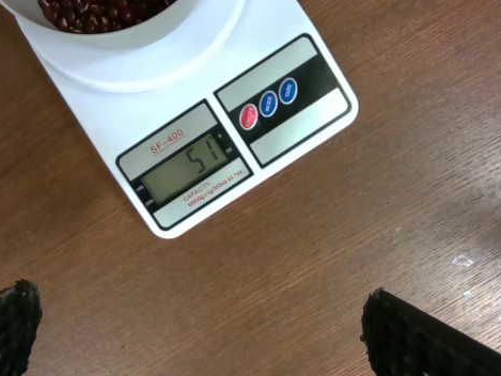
Q: For the display, what's the left/right correction for the gripper? Measure in m. Use signs: + is right.
A: -0.004
Q: Seen from my wrist camera, is the scale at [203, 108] above or below my line, and how far? Measure in m. Use signs: + is down.
A: -0.021
Q: How far in front of the end effector tip, along its axis, is the scale? Measure in m.
A: 0.139
